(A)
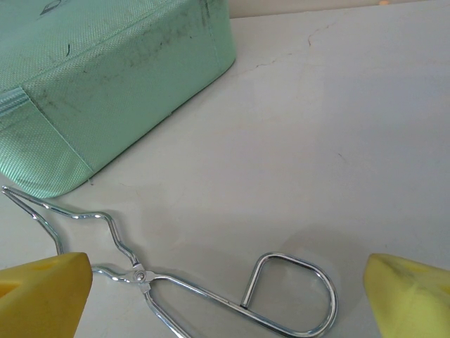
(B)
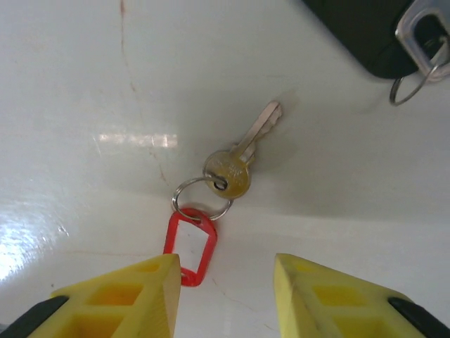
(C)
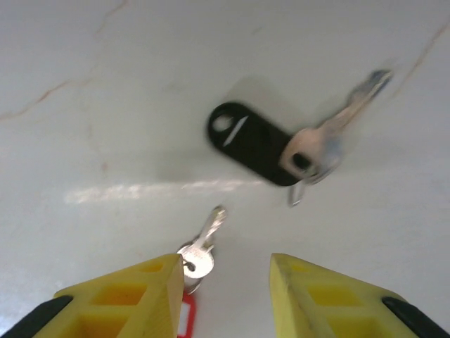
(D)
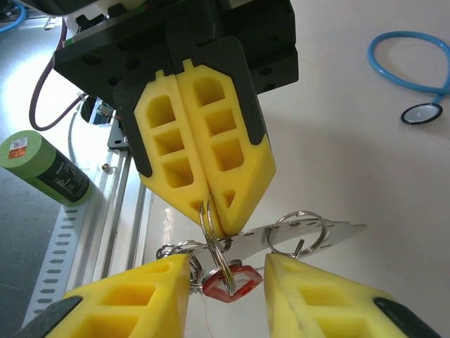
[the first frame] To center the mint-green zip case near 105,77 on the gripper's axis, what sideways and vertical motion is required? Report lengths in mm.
87 to the left; 42 up

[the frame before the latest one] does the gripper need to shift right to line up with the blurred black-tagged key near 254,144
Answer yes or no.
Yes

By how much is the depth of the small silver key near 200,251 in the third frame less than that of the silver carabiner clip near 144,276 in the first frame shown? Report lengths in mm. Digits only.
29

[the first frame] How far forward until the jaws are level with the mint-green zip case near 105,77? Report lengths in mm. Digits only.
134

